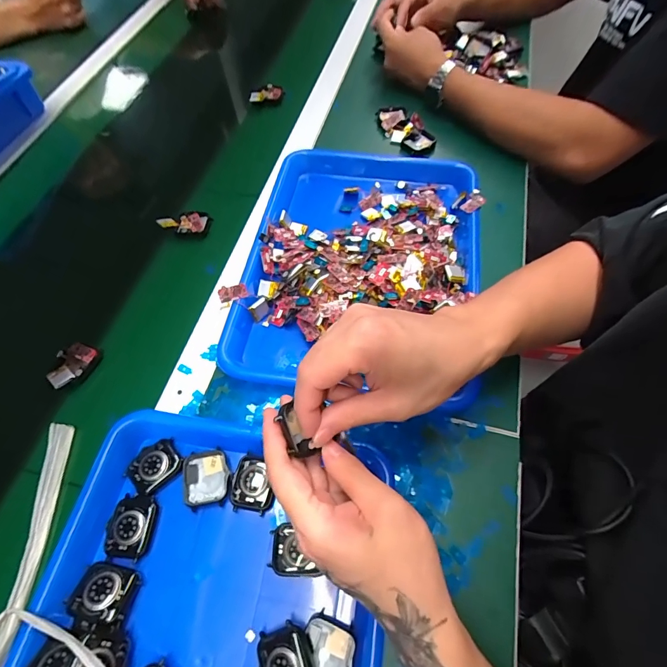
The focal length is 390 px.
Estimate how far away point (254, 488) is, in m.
0.326
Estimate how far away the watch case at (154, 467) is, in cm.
33.9
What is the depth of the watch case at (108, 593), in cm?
29.1
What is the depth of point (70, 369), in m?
0.393
